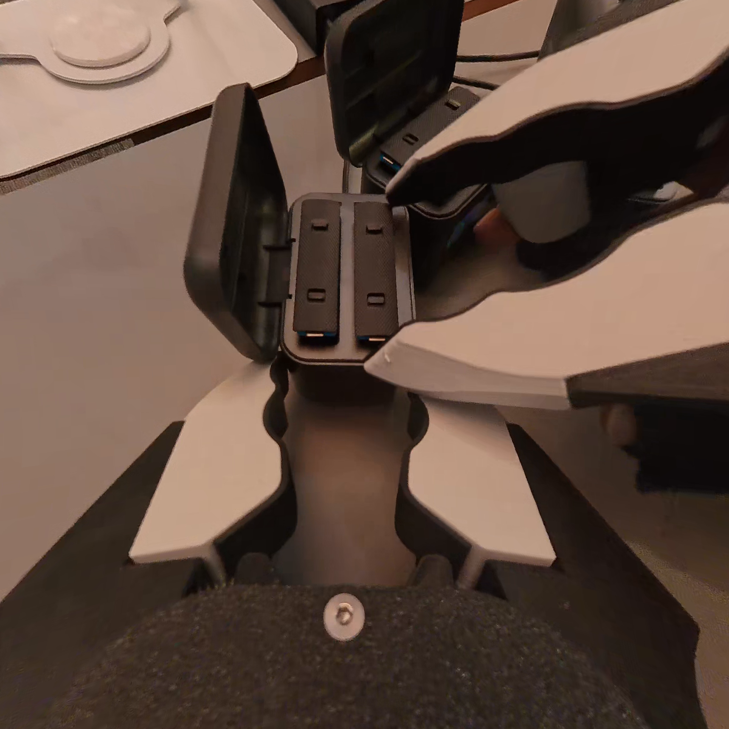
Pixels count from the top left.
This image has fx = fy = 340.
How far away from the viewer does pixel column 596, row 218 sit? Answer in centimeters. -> around 13 centimetres
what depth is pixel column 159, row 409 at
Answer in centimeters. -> around 15 centimetres
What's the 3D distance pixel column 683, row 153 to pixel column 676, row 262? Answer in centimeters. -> around 5 centimetres
